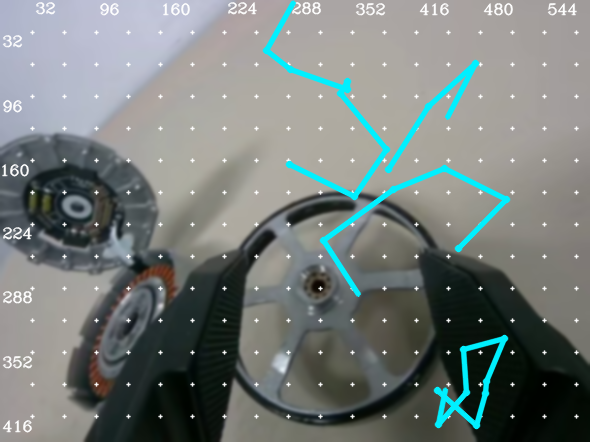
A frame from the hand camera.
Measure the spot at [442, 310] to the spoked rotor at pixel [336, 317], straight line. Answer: 1.9 in
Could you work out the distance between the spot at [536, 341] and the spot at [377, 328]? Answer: 2.7 in
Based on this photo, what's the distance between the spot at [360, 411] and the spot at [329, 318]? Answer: 1.2 in
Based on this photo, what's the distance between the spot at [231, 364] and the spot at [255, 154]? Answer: 8.0 in
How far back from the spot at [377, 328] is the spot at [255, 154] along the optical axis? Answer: 5.4 in
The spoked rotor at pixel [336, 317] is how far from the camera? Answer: 5.1 in
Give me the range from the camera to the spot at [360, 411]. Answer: 4.4 in
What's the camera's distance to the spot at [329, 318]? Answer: 5.1 in
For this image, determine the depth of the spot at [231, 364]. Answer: 3.1 in
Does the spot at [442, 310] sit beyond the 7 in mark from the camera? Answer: no
